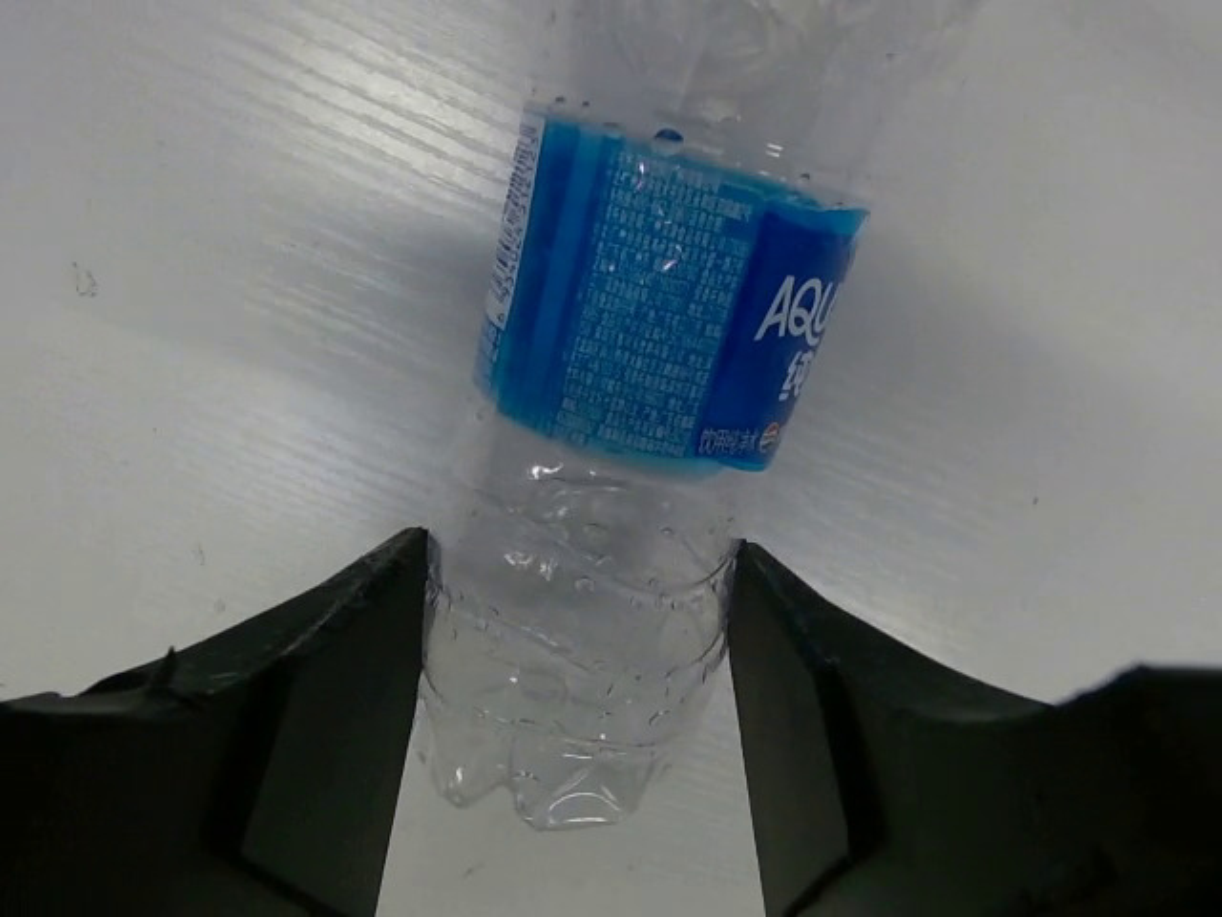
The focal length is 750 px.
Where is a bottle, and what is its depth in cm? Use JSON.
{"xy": [676, 249], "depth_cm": 9.9}
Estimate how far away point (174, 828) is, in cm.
6.0
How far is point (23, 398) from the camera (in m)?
0.162
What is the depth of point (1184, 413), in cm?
17.6
